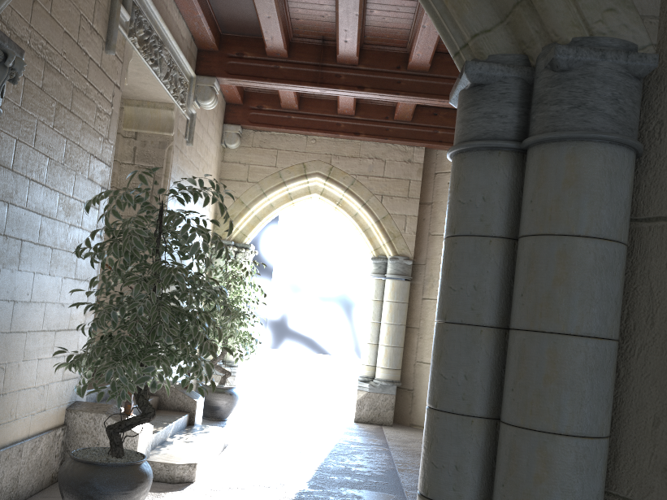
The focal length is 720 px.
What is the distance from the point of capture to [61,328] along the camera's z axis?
3.70 meters

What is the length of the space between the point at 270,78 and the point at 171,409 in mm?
2817

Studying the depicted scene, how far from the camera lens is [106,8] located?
13.0 feet

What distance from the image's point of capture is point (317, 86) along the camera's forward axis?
6.07 meters

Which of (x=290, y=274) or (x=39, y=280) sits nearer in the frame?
(x=39, y=280)

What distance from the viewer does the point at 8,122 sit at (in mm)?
2958

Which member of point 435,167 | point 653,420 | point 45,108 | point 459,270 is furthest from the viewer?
point 435,167

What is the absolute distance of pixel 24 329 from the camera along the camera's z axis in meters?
3.27

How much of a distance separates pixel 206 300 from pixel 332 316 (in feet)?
19.6

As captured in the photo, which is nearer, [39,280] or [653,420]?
[653,420]

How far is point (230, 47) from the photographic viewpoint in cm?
611

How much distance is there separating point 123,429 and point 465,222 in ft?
6.51

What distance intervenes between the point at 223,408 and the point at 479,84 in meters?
5.05

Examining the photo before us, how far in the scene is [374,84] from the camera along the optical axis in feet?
19.9

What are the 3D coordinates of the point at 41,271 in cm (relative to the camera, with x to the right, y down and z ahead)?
(-139, 10, 340)

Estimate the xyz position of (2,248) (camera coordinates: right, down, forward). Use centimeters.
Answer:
(-139, -1, 299)

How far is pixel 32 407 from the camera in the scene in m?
3.43

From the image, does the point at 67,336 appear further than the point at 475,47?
Yes

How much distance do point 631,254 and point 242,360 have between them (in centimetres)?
479

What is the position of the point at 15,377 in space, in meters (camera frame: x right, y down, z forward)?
(-1.44, 0.58, 3.22)

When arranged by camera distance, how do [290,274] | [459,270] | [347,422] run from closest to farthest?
[459,270], [347,422], [290,274]

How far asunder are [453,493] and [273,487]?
2.61m

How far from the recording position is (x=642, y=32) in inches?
69.9
